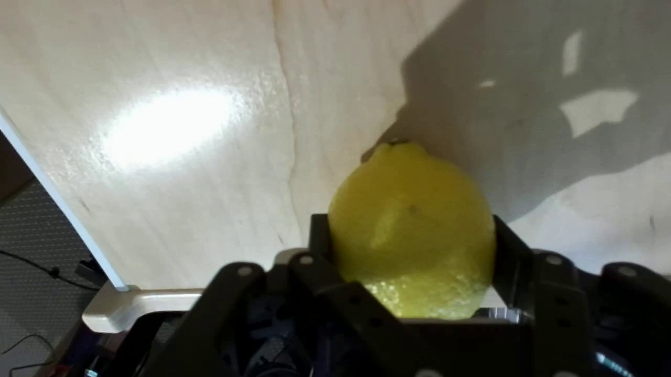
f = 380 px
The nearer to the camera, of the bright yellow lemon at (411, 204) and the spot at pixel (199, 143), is the bright yellow lemon at (411, 204).
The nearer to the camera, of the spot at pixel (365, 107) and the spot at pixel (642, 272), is the spot at pixel (642, 272).
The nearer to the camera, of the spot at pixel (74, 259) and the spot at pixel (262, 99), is the spot at pixel (262, 99).
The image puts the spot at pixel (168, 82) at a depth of 16 cm.
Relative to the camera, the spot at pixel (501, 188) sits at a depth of 17 cm.
